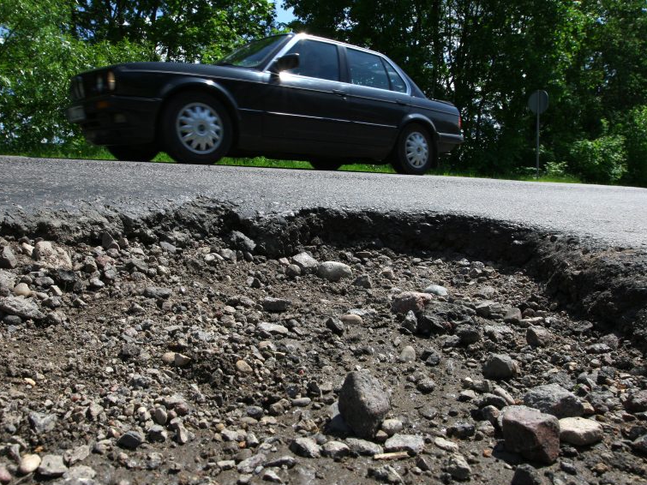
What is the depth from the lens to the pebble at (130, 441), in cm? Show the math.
Opposite edges: (117, 440), (143, 440)
Real size across the line of sight ≈ 6.7 cm
Apparent size = 143 - 117 = 26 px
Focal length ≈ 580 px
Distance from the camera = focal length × real size / apparent size = 580 × 6.7 / 26 = 149.5 cm
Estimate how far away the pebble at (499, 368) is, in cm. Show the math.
Opposite edges: (482, 368), (520, 369)
Real size across the line of sight ≈ 13.4 cm
Apparent size = √((520 - 482)² + (369 - 368)²) = 38 px
Distance from the camera = focal length × real size / apparent size = 580 × 13.4 / 38 = 204.5 cm
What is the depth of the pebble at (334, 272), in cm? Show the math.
Opposite edges: (316, 271), (352, 271)
Real size across the line of sight ≈ 17.3 cm
Apparent size = 352 - 316 = 36 px
Distance from the camera = focal length × real size / apparent size = 580 × 17.3 / 36 = 278.7 cm
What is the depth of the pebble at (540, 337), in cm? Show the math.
Opposite edges: (525, 336), (552, 336)
Real size across the line of sight ≈ 10.4 cm
Apparent size = 552 - 525 = 27 px
Distance from the camera = focal length × real size / apparent size = 580 × 10.4 / 27 = 223.4 cm
